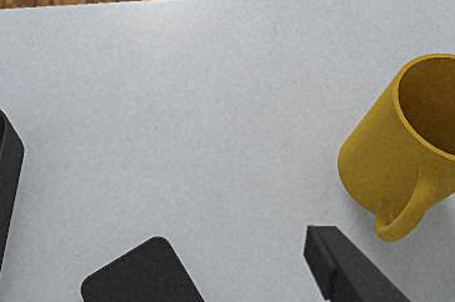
**I'm the arm. In my wrist camera, how far is the surface at (118, 297) above or below where I'm pointing? Say it as you would aloud.**
down: one hundred fifty-five millimetres

**What's the left-right, up-down, front-back correction to get the jaws on the surface at (385, 255)? Say it as you would aloud.**
right: one hundred seventy-nine millimetres; down: one hundred forty-two millimetres; forward: one hundred sixty-five millimetres

**Distance the end effector must still advance to draw even with the mug? Say it as you would aloud.**
one hundred ninety-eight millimetres

**How far are the fingers' ends from the surface at (130, 117)? Say it as you would aloud.**
two hundred sixty-nine millimetres

